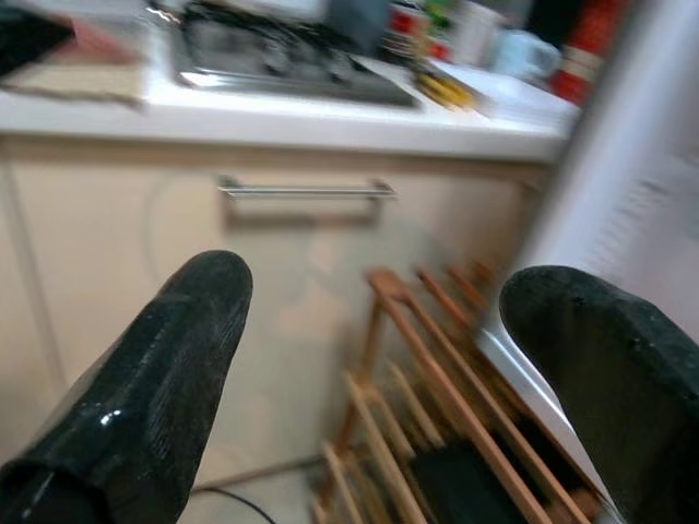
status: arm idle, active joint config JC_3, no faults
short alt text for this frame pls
Gripper facing a kitchen counter and cabinets
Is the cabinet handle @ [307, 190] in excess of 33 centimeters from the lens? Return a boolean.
true
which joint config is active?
The active joint config is JC_3.
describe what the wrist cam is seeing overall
A blurry kitchen view with a white countertop over cream cabinet fronts, and a stove plus assorted items on top. A slatted wooden rack stands on the floor at the lower right, next to a pale upright surface. Two dark gripper fingers reach in from the bottom corners.
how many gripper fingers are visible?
Two gripper fingers are visible.
